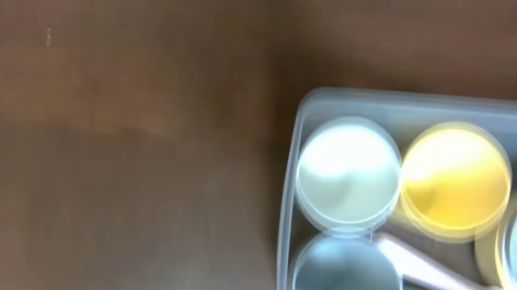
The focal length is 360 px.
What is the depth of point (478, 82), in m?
0.344
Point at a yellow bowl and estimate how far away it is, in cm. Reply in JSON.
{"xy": [455, 192], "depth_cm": 28.3}
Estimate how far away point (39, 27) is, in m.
0.365
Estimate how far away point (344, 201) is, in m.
0.273
